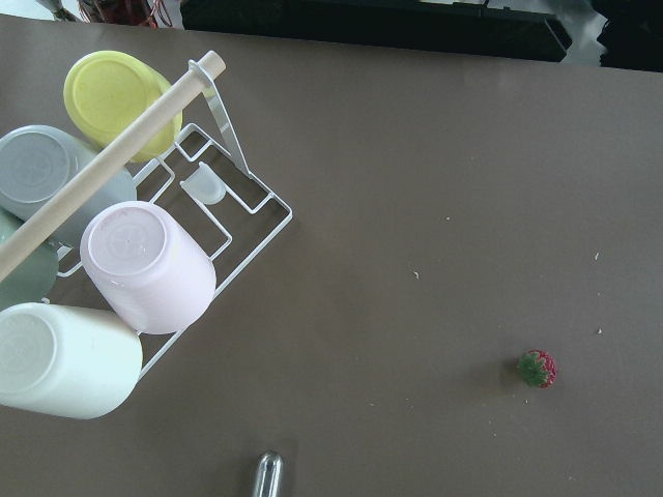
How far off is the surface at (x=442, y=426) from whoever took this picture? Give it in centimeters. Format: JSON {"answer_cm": 43.4}
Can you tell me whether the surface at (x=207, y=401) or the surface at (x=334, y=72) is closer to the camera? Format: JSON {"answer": "surface at (x=207, y=401)"}
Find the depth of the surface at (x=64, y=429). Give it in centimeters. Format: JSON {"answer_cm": 41.8}
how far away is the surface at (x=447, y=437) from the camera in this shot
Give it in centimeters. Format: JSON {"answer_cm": 43.2}
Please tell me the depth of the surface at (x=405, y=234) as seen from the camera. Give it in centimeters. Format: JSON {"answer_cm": 47.6}
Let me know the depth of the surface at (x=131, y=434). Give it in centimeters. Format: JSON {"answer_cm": 42.0}
